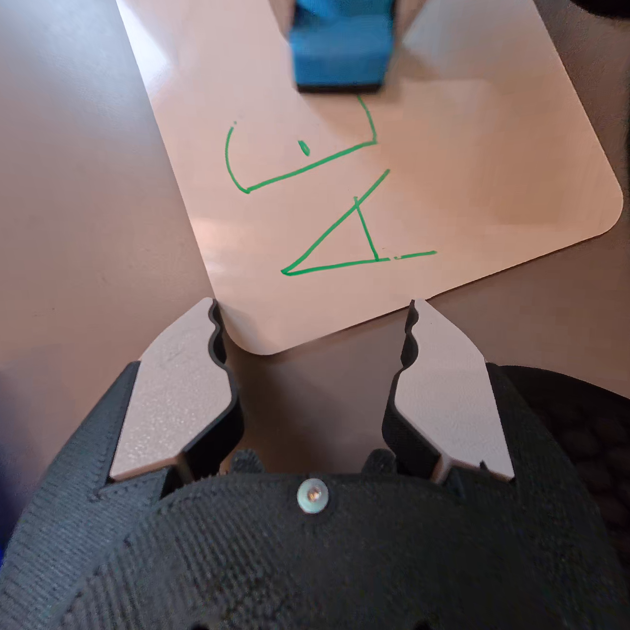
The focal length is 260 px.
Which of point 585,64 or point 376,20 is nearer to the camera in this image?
point 376,20

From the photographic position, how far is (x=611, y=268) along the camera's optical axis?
0.484 feet

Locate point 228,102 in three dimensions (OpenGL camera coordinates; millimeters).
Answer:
(-49, 121, -150)

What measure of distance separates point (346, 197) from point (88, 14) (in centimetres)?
18.4

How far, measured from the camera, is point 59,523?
0.161 ft

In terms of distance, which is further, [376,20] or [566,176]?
[566,176]

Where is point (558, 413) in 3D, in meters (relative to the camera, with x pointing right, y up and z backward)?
(0.114, -0.046, -0.124)

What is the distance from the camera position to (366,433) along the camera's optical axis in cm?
13.9

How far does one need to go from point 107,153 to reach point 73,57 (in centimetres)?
6.1

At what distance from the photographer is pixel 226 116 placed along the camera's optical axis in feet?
0.491

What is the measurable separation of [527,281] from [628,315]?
0.190 ft

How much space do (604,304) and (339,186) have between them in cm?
16.0

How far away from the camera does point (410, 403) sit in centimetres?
7.3

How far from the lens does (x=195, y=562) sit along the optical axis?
42mm

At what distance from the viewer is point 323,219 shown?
0.481 feet

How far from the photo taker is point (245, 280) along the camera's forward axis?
14.4cm

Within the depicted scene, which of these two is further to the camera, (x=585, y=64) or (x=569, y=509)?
(x=585, y=64)
